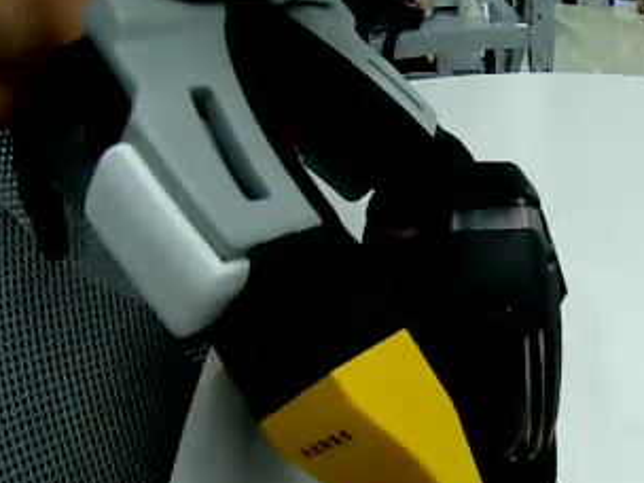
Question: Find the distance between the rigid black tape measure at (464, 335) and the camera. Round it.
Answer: Roughly 8 cm.

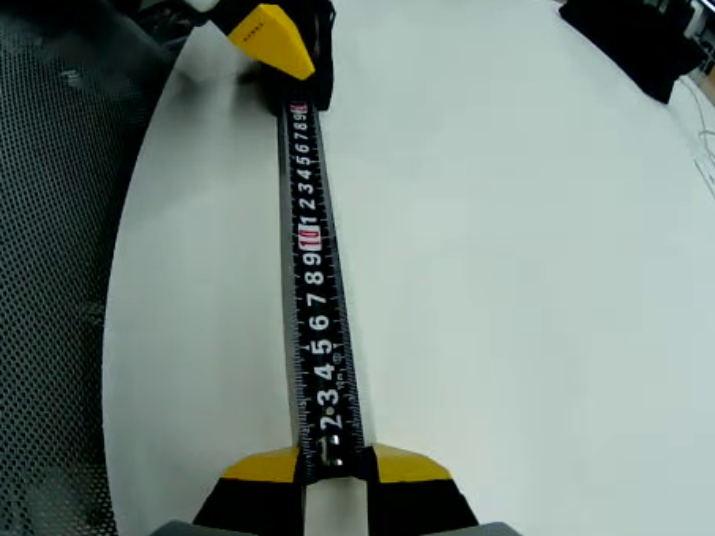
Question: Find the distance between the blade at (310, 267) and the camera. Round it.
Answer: Roughly 14 cm.

